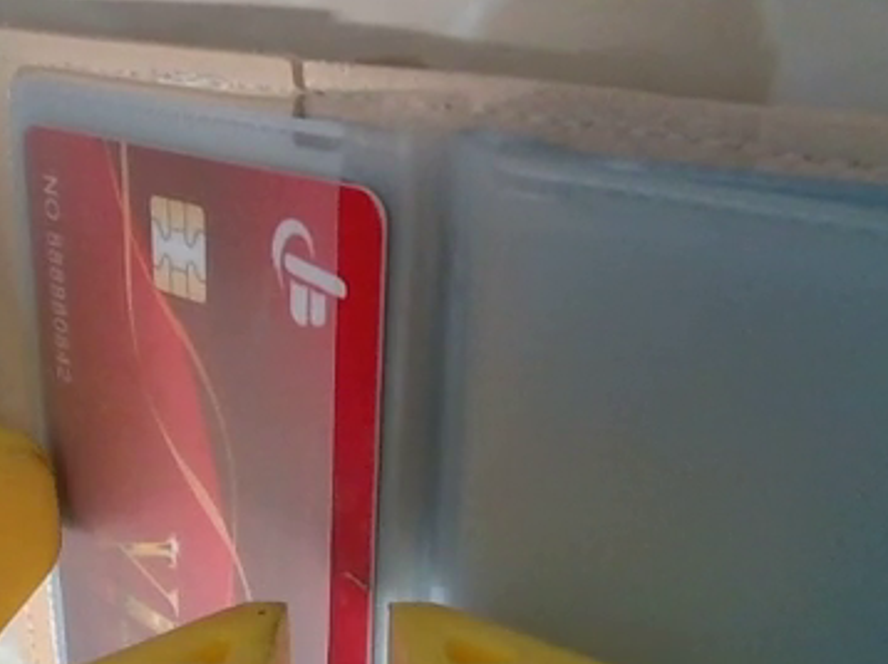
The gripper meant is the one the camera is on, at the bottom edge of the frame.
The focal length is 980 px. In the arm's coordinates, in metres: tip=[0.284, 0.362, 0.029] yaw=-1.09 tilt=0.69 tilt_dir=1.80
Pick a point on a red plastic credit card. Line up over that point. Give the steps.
Red plastic credit card: at (212, 293)
Where the gripper would land: (394, 606)
Gap right in the picture ≈ -0.025 m
Gap up in the picture ≈ 0.029 m
Picture right, in the arm's axes = (cos(yaw), sin(yaw)) = (cos(-1.09), sin(-1.09)) = (0.462, -0.887)
Picture up, in the arm's axes = (-sin(yaw), cos(yaw)) = (0.887, 0.462)
Move = gap right × picture right + gap up × picture up = -0.025 × (0.462, -0.887) + 0.029 × (0.887, 0.462) = (0.014, 0.036) m
Goal = tip + move = (0.284, 0.362) + (0.014, 0.036) = (0.298, 0.398) m
Length of the move = √(0.014² + 0.036²) = 0.039 m
Already lined up (within 0.02 m)? 0.039 ≥ 0.02, so no
